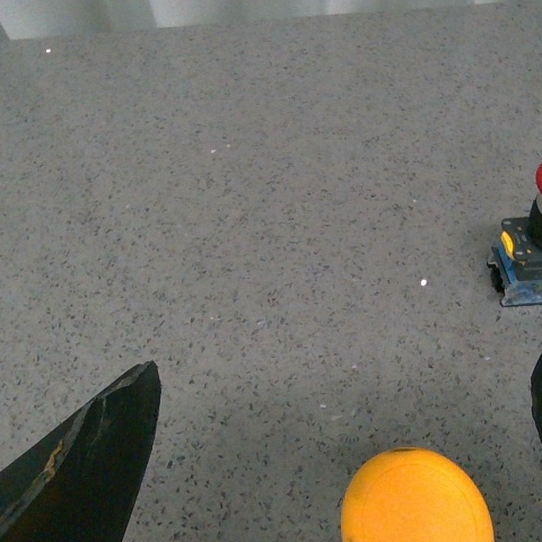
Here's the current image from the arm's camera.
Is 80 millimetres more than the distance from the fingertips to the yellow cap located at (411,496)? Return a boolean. True
